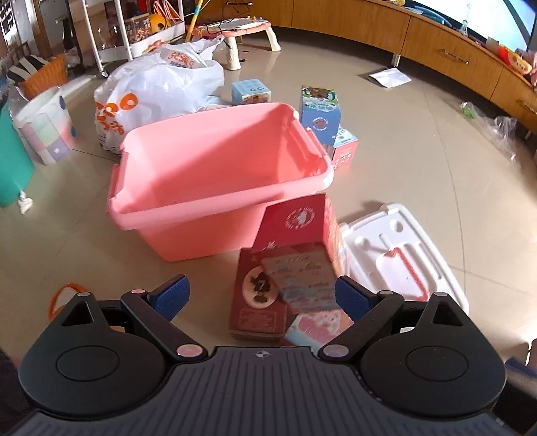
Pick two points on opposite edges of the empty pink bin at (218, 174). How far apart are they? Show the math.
Physical span: about 22.0 cm
Edge pixels: (204, 111), (233, 250)
Apparent span = sqrt((233 - 204)^2 + (250 - 111)^2) = 142 px
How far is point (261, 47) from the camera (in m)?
0.98
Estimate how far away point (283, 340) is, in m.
0.27
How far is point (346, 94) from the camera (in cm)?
72.1
